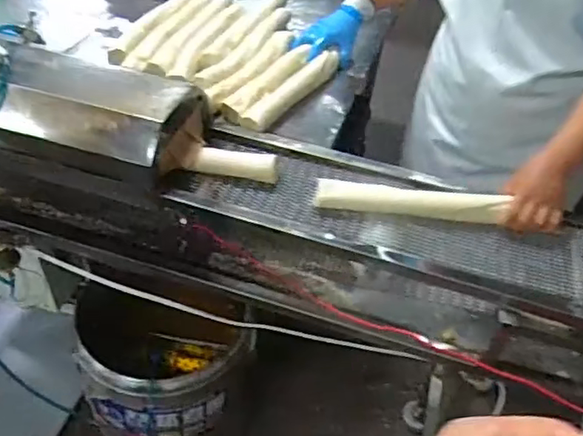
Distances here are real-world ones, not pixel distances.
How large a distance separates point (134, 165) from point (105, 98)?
189 millimetres

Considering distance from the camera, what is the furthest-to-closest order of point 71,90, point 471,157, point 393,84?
point 393,84 → point 471,157 → point 71,90

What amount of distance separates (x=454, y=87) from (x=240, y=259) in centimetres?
53.0

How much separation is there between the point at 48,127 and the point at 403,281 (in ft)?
2.074

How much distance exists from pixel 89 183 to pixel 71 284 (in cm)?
62.1

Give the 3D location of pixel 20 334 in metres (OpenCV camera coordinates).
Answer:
(-0.772, 0.332, 1.663)

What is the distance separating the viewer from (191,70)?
111.0 centimetres

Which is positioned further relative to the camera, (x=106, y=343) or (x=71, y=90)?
(x=106, y=343)

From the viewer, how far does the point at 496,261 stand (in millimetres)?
887

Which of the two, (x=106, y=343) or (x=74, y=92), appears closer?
(x=74, y=92)

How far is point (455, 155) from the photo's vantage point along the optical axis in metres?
1.218

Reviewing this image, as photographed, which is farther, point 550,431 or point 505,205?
point 505,205

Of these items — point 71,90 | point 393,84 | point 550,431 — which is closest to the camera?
point 550,431

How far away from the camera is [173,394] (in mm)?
1194

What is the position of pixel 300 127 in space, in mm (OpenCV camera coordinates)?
(16, -173, 1097)

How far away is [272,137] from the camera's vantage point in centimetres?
104.1

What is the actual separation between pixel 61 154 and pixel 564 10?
2.810 ft

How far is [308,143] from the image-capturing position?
104.8 centimetres

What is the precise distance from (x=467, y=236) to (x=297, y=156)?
31.7cm

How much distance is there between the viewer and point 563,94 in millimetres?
980

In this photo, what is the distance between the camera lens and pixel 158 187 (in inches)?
36.05

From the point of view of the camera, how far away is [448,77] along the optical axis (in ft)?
3.683

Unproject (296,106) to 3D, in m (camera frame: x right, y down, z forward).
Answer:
(0.010, -0.222, 1.142)
